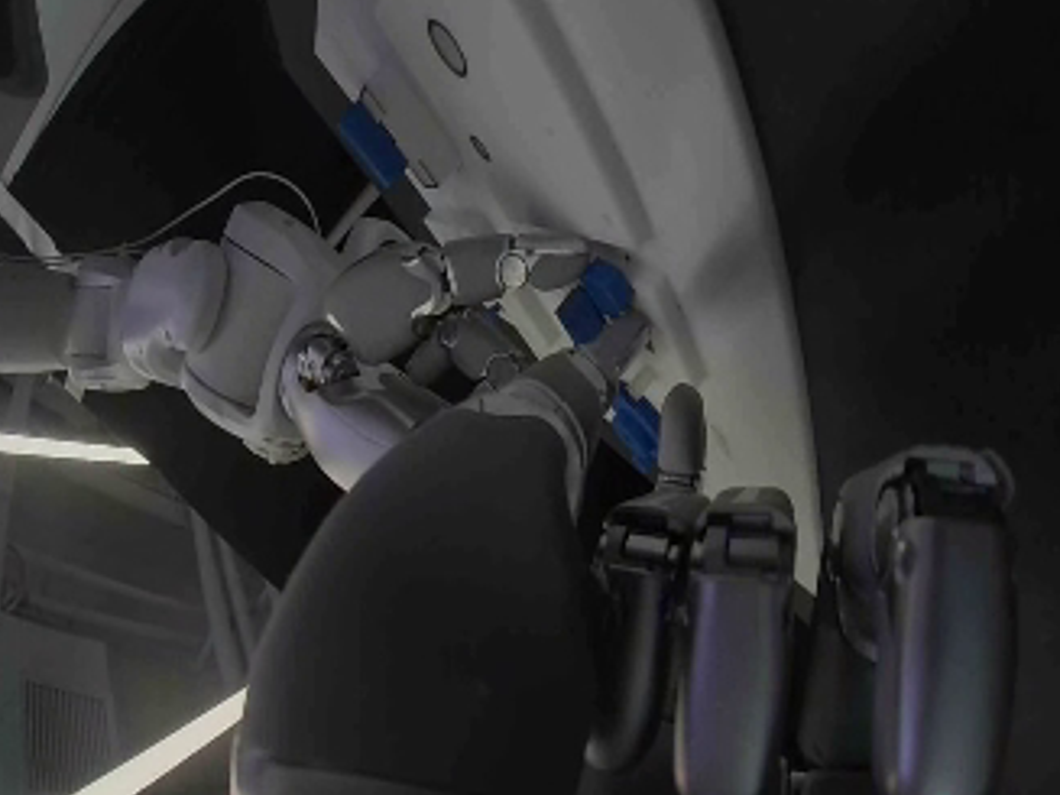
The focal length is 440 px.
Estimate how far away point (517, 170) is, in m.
0.174
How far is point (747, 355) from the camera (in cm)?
15.2
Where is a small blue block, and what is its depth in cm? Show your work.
Location: (361, 131)
Edge pixels: (347, 112), (398, 180)
Apparent span = √((398 − 347)² + (180 − 112)²) = 85 px
True span ≈ 5.7 cm
Distance = focal length × true span ÷ apparent span = 440 × 5.7 ÷ 85 = 29.5 cm
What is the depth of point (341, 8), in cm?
19.5
